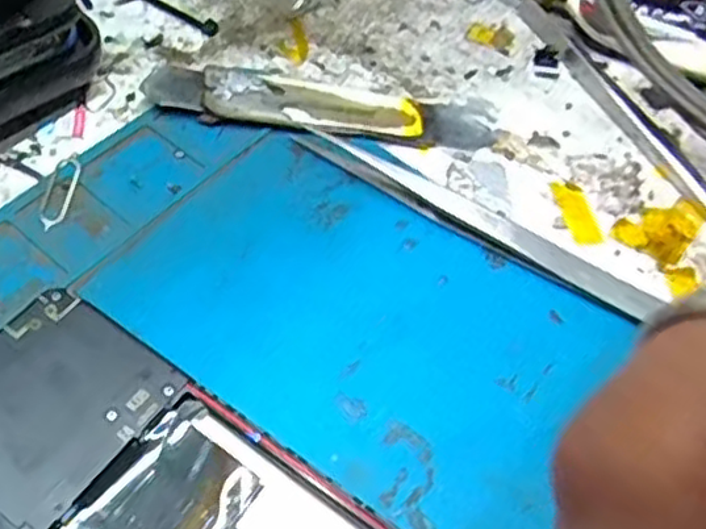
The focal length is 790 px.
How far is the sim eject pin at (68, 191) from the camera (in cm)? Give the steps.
Opposite edges: (72, 156), (46, 231)
True size across the line of sight ~ 2.3 cm
Apparent size = sqrt((72 - 46)**2 + (231 - 156)**2) = 79 px
Depth = focal length * true size / apparent size = 790 * 2.3 / 79 = 23.0 cm
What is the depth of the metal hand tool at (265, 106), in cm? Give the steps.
Opposite edges: (142, 81), (424, 121)
True size across the line of sight ~ 9.4 cm
Apparent size = sqrt((424 - 142)**2 + (121 - 81)**2) = 285 px
Depth = focal length * true size / apparent size = 790 * 9.4 / 285 = 26.1 cm
